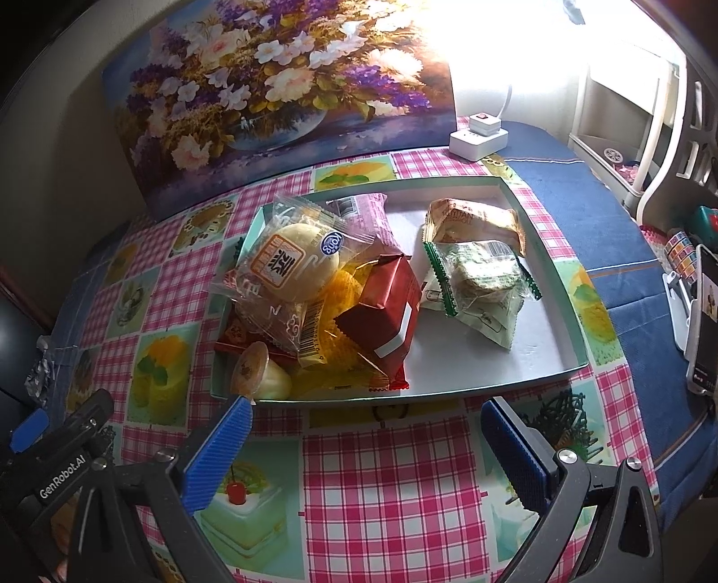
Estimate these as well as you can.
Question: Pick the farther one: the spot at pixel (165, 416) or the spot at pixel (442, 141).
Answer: The spot at pixel (442, 141)

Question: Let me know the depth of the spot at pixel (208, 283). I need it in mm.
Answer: 293 mm

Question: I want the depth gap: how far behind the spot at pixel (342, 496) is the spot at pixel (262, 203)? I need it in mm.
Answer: 193 mm

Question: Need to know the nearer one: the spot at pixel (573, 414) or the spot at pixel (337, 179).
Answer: The spot at pixel (573, 414)

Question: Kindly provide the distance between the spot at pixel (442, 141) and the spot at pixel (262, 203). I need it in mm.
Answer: 292 mm

